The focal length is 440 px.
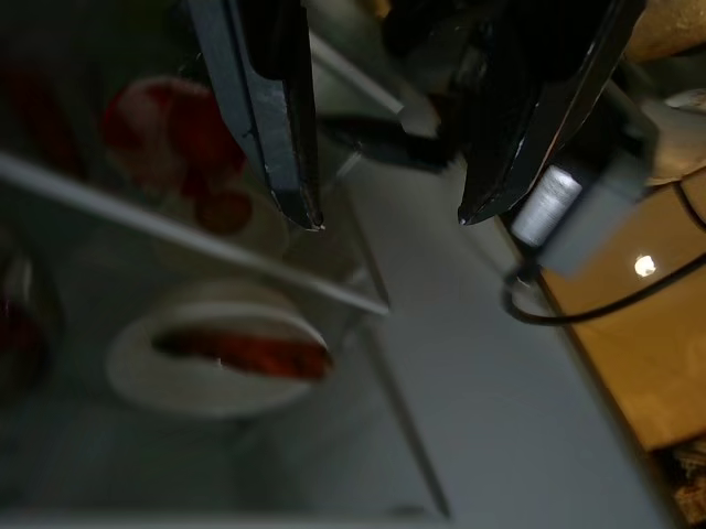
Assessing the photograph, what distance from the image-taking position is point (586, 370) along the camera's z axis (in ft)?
0.905

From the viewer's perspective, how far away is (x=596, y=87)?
0.068 meters

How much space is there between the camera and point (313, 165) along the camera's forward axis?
0.086 metres

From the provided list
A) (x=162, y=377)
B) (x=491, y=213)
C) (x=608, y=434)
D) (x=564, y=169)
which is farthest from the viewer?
(x=162, y=377)

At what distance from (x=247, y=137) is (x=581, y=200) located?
0.383 ft

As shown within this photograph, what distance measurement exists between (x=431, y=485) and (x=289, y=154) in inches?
12.45

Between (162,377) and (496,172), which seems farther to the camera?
(162,377)

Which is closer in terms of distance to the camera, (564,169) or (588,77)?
(588,77)

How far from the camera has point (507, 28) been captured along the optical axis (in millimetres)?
73

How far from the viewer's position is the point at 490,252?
0.352m

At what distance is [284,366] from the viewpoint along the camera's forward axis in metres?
0.338

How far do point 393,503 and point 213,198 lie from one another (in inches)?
13.93

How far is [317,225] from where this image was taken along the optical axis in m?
0.099

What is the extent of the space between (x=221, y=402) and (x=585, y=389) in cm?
28.4

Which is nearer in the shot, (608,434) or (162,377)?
(608,434)

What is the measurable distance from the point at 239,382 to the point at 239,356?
41 millimetres

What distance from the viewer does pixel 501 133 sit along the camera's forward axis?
0.266ft

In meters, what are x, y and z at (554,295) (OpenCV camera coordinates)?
(0.146, 0.017, 0.314)

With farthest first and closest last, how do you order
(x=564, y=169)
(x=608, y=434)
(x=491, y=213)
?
(x=608, y=434)
(x=564, y=169)
(x=491, y=213)

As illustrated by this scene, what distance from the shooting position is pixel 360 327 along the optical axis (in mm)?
438

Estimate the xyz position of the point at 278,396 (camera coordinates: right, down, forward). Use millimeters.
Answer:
(-65, 110, 386)

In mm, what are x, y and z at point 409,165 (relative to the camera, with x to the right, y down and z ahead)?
(30, -56, 228)
